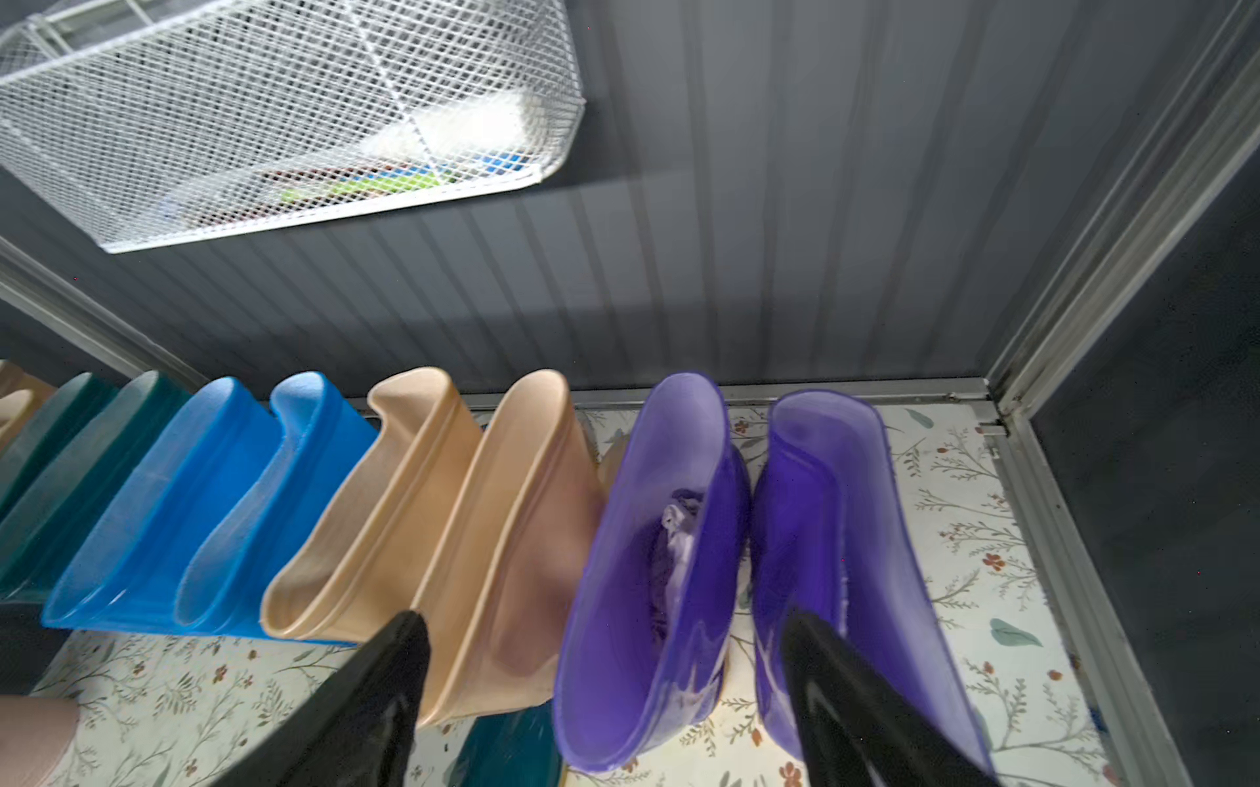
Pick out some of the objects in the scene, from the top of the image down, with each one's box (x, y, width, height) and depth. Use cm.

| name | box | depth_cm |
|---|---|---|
| white wire mesh basket | [0, 0, 583, 252] | 27.6 |
| beige plastic bin | [261, 367, 220, 275] | 23.8 |
| beige plastic bin | [413, 370, 193, 355] | 21.0 |
| blue plastic bin | [175, 372, 202, 266] | 23.8 |
| blue plastic bin | [43, 378, 239, 256] | 27.1 |
| purple plastic bin | [751, 391, 241, 380] | 18.8 |

